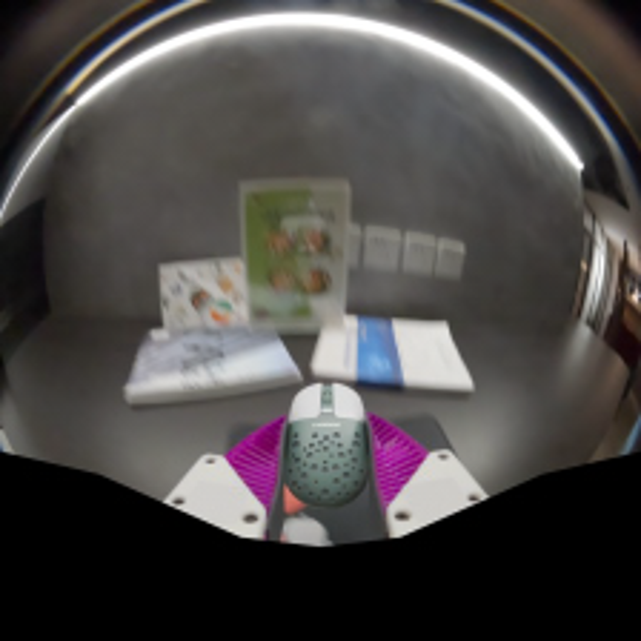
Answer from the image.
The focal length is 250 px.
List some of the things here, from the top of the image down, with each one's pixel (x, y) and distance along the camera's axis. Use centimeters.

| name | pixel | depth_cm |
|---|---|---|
| white wall socket | [356, 233] | 55.4 |
| green framed poster | [293, 233] | 46.7 |
| white wall socket | [382, 244] | 56.9 |
| white wall socket | [419, 247] | 58.0 |
| white wall socket | [450, 253] | 59.3 |
| white illustrated card | [196, 293] | 52.5 |
| blue and white book | [370, 350] | 47.1 |
| blue and white book | [190, 364] | 39.7 |

